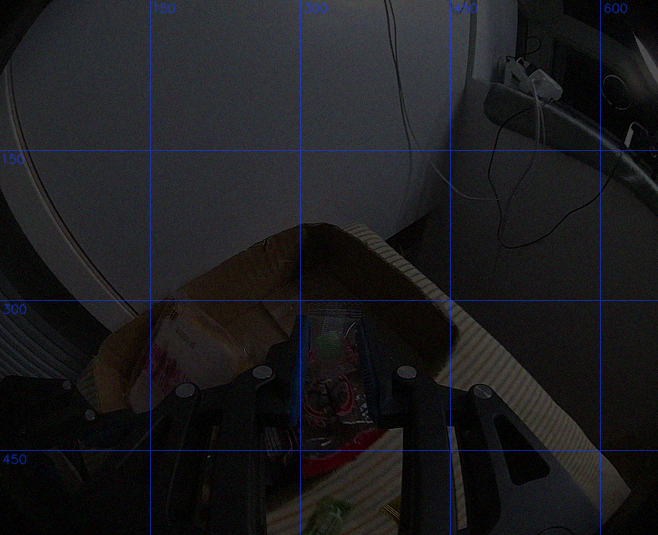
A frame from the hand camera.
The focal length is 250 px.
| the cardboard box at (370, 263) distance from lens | 21.5cm |
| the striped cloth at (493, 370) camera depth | 18.5cm |
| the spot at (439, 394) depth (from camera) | 6.6cm |
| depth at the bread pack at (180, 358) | 14.4cm |
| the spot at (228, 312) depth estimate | 22.4cm |
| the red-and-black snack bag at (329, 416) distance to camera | 11.9cm |
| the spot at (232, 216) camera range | 26.0cm |
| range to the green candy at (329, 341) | 11.6cm |
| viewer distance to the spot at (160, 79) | 12.8cm |
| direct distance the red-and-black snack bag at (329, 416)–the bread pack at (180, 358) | 10.6cm |
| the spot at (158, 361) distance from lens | 14.7cm |
